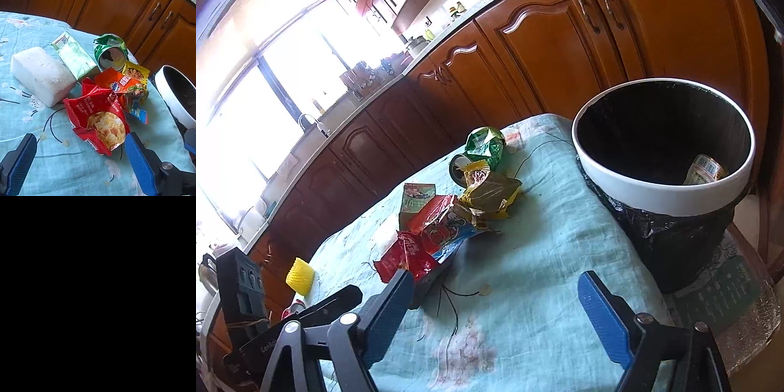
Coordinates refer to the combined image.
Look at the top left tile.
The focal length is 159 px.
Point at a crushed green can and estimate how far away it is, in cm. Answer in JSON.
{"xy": [110, 51], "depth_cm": 29.2}
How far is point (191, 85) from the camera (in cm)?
42.0
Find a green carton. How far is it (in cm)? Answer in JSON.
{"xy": [75, 56], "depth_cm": 22.5}
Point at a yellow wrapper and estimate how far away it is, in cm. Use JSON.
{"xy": [136, 73], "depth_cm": 27.1}
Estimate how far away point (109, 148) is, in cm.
17.6
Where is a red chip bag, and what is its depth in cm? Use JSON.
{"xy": [99, 124], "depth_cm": 18.6}
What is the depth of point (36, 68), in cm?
20.0
